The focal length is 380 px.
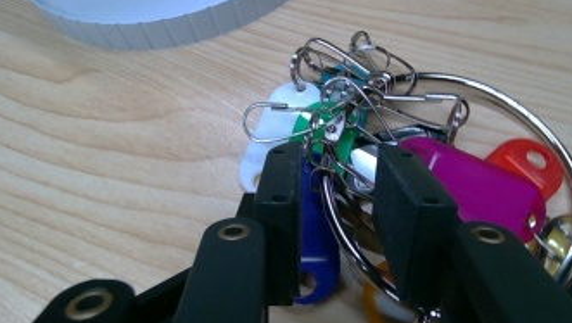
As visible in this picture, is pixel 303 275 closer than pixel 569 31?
Yes

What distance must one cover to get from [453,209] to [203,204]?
0.09m

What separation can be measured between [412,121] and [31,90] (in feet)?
0.53

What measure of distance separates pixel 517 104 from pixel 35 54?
210mm

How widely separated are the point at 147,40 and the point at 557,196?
17.0cm

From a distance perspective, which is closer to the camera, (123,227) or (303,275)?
(303,275)

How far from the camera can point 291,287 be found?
0.264 ft

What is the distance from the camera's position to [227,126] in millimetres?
147

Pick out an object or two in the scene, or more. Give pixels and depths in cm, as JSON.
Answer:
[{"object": "magenta tag", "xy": [479, 183], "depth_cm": 10.9}]

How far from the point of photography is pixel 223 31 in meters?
0.17

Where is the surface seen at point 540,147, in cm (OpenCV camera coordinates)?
(8.4, -0.5, 11.8)

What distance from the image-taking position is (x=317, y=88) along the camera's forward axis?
144mm

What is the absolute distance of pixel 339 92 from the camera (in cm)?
13.5

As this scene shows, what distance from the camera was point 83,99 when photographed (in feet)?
0.54

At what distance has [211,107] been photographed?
15.2cm

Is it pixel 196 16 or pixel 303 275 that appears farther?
pixel 196 16

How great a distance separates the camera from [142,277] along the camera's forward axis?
124 mm

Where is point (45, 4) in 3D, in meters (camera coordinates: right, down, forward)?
(-0.110, -0.072, 0.177)
